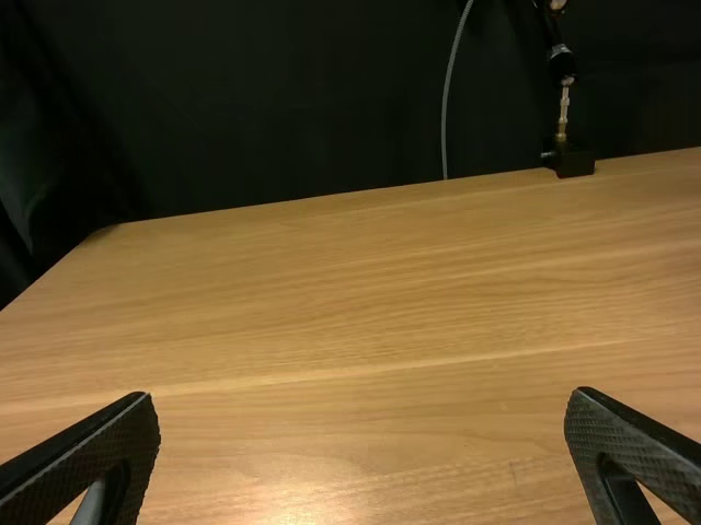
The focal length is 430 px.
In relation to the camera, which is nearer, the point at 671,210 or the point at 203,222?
the point at 671,210

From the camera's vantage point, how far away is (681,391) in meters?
0.258

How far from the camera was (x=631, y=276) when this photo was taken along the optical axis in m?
0.361

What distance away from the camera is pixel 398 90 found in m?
0.627

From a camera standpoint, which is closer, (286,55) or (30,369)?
(30,369)

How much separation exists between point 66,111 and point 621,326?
72.2cm

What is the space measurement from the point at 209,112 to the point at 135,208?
0.211m

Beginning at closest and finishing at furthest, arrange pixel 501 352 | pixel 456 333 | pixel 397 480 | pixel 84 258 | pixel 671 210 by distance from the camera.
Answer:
pixel 397 480
pixel 501 352
pixel 456 333
pixel 671 210
pixel 84 258

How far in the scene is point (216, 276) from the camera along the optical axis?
0.461 meters

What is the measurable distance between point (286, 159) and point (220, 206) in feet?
0.452

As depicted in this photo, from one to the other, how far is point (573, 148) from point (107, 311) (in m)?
0.584

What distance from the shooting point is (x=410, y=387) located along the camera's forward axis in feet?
0.953

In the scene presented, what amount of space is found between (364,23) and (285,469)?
0.563 m

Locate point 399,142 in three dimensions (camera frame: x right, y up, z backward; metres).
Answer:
(0.070, 0.182, -0.663)

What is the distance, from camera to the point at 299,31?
586mm

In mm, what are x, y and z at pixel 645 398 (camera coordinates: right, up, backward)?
(177, -84, -257)

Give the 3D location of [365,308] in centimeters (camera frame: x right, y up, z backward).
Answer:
(1.0, -4.2, -37.4)

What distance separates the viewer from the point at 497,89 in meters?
0.625

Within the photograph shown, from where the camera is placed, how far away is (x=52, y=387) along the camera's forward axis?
34.1cm

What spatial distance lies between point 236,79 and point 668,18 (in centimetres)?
59.9

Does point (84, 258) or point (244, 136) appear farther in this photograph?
point (244, 136)

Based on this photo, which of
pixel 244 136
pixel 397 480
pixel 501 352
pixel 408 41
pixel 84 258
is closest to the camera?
pixel 397 480

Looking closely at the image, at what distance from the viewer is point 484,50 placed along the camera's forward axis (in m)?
0.602
